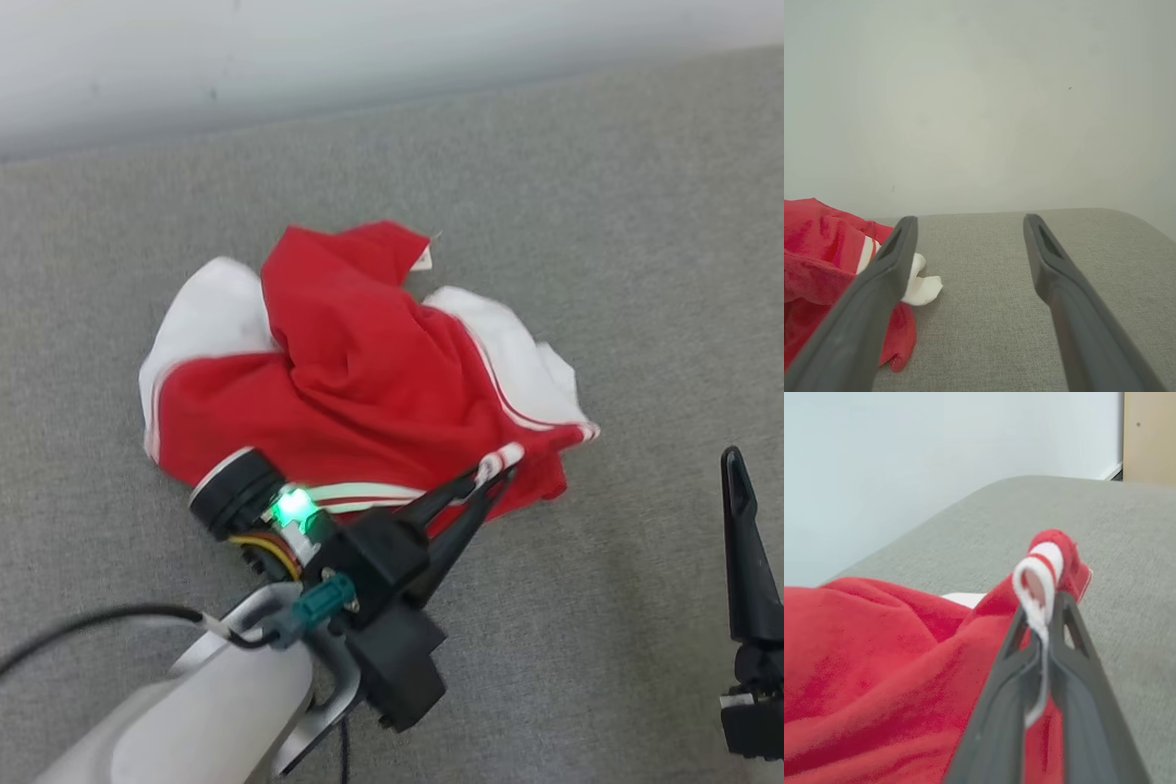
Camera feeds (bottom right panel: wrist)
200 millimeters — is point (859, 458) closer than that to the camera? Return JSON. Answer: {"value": false}
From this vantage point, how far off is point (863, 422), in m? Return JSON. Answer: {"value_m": 0.522}
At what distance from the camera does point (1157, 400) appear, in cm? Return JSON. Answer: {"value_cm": 106.6}
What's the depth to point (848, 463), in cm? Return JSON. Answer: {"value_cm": 52.1}
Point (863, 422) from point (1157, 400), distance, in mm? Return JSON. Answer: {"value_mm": 975}
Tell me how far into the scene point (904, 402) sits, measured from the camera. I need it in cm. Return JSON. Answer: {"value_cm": 55.9}
